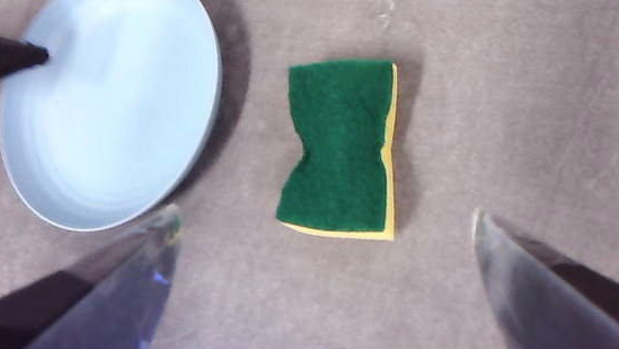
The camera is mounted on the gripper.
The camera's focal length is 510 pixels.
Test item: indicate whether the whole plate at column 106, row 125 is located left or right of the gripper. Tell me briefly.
Left, that's it.

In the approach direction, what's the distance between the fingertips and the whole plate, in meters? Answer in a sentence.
That'd be 0.256 metres.

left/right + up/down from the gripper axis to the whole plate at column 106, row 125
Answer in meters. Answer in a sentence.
It's 0.173 metres left and 0.072 metres down in the gripper's frame.

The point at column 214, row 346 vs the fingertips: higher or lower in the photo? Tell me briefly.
The point at column 214, row 346 is lower in the photo.

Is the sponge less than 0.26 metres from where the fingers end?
Yes

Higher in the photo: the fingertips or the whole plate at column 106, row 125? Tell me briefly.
The whole plate at column 106, row 125 is higher in the photo.

